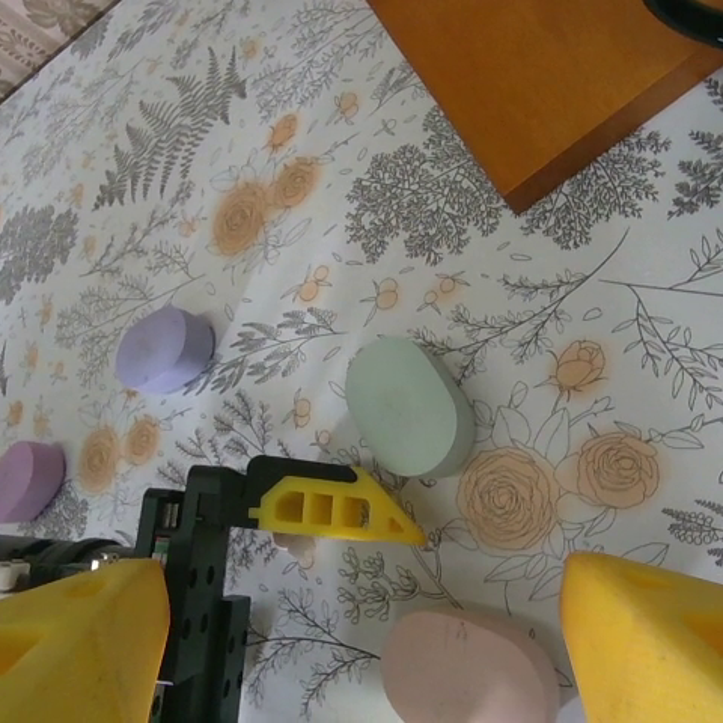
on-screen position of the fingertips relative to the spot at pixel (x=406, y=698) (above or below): above
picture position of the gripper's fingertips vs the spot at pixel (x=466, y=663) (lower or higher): higher
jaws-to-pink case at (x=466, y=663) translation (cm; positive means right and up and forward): (3.5, -9.8, 6.1)
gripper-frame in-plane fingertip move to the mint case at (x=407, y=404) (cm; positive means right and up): (1.9, -3.8)
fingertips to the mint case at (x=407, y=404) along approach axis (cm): 12.7
